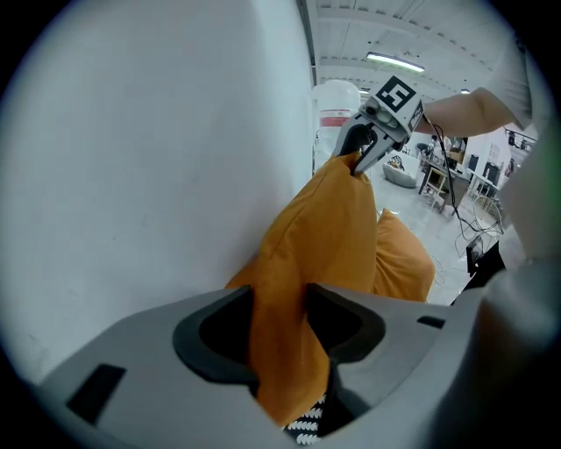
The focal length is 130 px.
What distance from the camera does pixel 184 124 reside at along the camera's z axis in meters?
0.072

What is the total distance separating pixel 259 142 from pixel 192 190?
147 mm

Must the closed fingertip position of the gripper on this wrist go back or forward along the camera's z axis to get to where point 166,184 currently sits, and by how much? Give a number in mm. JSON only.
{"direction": "back", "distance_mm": 40}

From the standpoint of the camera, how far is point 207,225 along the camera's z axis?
0.362ft

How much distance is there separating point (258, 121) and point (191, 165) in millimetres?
147

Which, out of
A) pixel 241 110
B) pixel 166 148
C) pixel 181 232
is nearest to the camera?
pixel 166 148

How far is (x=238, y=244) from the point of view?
163mm

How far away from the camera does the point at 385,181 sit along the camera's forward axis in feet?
8.543

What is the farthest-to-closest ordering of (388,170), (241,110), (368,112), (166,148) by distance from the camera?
1. (388,170)
2. (368,112)
3. (241,110)
4. (166,148)

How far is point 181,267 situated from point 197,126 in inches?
4.42

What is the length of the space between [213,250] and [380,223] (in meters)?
0.597

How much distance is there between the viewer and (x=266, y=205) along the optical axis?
0.240 metres

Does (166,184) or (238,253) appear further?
(238,253)

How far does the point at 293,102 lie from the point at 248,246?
503 mm

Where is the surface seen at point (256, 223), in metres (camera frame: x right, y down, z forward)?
(-0.036, 0.005, 0.207)

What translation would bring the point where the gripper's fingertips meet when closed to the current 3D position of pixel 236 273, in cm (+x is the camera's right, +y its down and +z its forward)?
(-6.3, 1.5, 4.9)

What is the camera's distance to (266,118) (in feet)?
0.668

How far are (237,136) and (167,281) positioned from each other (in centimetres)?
15.9

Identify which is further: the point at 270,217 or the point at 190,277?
the point at 270,217

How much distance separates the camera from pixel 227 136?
120 mm

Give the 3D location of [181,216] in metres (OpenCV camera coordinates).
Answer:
(-0.072, -0.003, 0.084)

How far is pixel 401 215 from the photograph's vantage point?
1698mm

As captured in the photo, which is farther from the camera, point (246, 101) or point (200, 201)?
point (246, 101)

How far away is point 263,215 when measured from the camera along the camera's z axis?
231 millimetres

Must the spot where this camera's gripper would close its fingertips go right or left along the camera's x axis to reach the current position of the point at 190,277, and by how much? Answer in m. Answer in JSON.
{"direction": "left", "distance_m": 0.082}

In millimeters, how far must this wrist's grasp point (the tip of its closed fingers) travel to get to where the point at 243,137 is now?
170

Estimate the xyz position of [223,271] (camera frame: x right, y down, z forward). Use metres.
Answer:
(-0.062, 0.057, 0.135)
